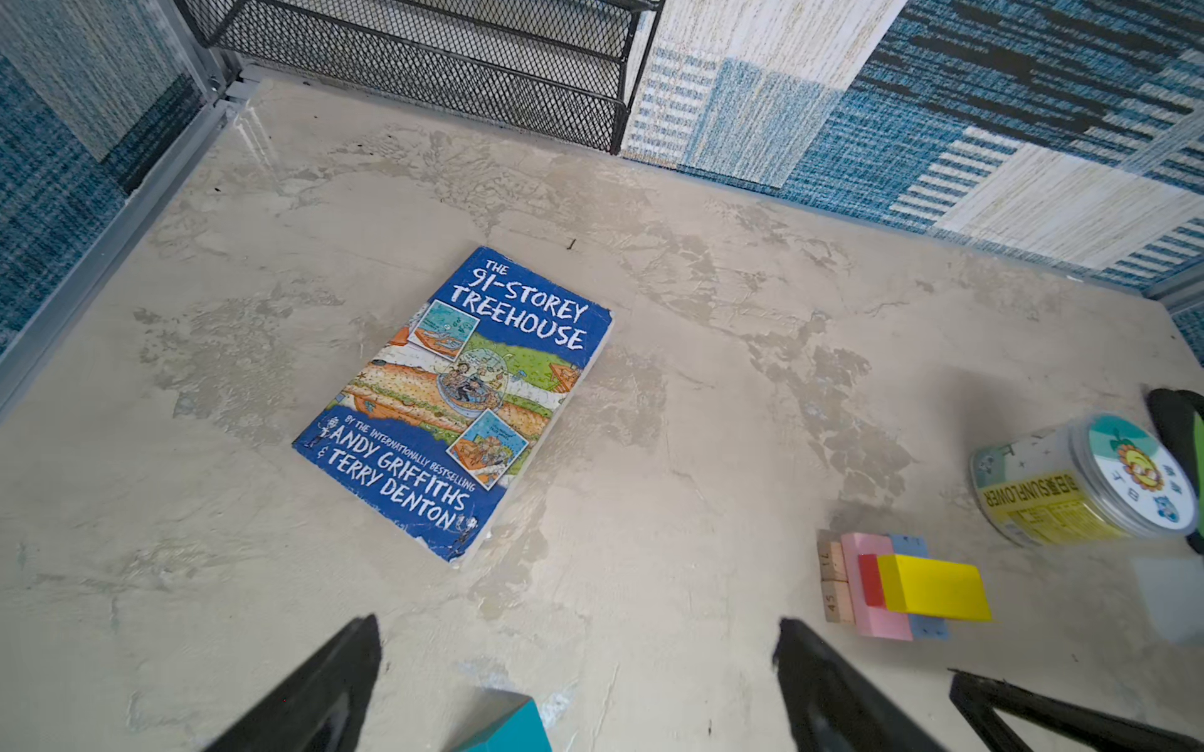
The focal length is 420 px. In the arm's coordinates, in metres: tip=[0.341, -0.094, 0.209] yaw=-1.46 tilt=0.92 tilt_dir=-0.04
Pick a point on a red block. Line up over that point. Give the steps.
Red block: pixel (870, 580)
Spot straight below the gripper: (517, 586)
Offset right in the image ≈ 0.228 m
Offset up in the image ≈ 0.001 m
Image right, in the arm's axes = (cos(yaw), sin(yaw)) = (cos(-1.46), sin(-1.46)) = (0.111, -0.994)
Image up, in the arm's axes = (-sin(yaw), cos(yaw)) = (0.994, 0.111)
Move = offset right · image right + offset up · image up = 0.228 · (0.111, -0.994) + 0.001 · (0.994, 0.111) = (0.026, -0.227) m
Goal = tip + move = (0.341, -0.094) + (0.026, -0.227) = (0.367, -0.321) m
Length of the move = √(0.026² + (-0.227)²) = 0.228 m
Lined up to begin with (within 0.02 m)? 0.228 ≥ 0.02, so no
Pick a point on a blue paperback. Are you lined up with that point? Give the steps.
Blue paperback: pixel (456, 403)
Spot straight below the gripper: (517, 586)
Offset right in the image ≈ -0.048 m
Offset up in the image ≈ 0.106 m
Image right, in the arm's axes = (cos(yaw), sin(yaw)) = (cos(-1.46), sin(-1.46)) = (0.111, -0.994)
Image up, in the arm's axes = (-sin(yaw), cos(yaw)) = (0.994, 0.111)
Move = offset right · image right + offset up · image up = -0.048 · (0.111, -0.994) + 0.106 · (0.994, 0.111) = (0.100, 0.059) m
Goal = tip + move = (0.341, -0.094) + (0.100, 0.059) = (0.441, -0.035) m
Length of the move = √(0.100² + 0.059²) = 0.116 m
Lined up (within 0.02 m)? 0.116 ≥ 0.02, so no
